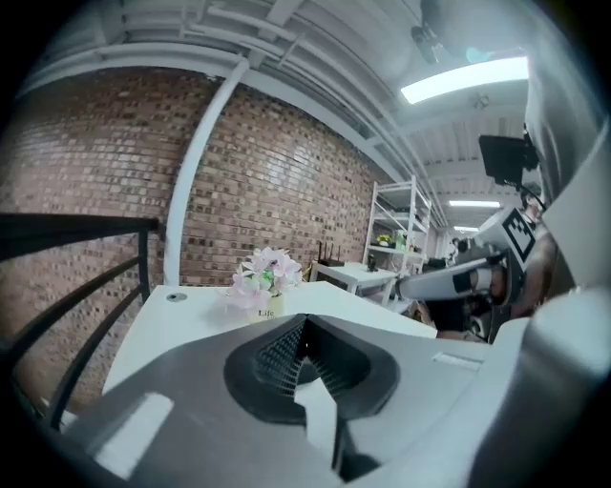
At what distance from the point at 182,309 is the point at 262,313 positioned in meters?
0.227

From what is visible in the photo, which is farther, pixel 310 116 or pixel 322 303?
pixel 310 116

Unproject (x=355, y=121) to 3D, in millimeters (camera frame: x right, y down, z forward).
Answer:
(752, -1809, 1697)

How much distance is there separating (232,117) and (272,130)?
365mm

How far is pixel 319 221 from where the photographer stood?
147.4 cm

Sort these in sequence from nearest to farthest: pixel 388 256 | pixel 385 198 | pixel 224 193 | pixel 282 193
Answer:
pixel 224 193 → pixel 282 193 → pixel 385 198 → pixel 388 256

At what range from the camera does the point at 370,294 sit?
73.60 inches

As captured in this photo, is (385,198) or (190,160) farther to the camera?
(385,198)

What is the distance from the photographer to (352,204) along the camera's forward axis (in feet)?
5.663

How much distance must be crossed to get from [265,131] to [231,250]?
1.070m

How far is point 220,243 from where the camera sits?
0.998m

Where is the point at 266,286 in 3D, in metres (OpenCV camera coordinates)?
(-0.082, 0.094, 0.296)

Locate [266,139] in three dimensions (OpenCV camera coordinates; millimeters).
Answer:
(-332, -903, 1075)

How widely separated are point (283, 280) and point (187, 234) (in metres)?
0.978

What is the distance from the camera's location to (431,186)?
228.9 centimetres

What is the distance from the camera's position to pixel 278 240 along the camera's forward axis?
1.257 meters

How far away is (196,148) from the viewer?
692 mm

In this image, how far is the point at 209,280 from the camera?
97.8 centimetres

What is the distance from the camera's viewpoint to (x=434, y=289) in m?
0.116

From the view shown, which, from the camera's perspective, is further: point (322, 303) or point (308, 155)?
point (308, 155)

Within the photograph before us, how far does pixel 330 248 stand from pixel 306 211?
1.684ft

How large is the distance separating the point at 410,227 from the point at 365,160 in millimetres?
1103

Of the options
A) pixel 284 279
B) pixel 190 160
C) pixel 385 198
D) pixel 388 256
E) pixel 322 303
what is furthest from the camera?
pixel 388 256
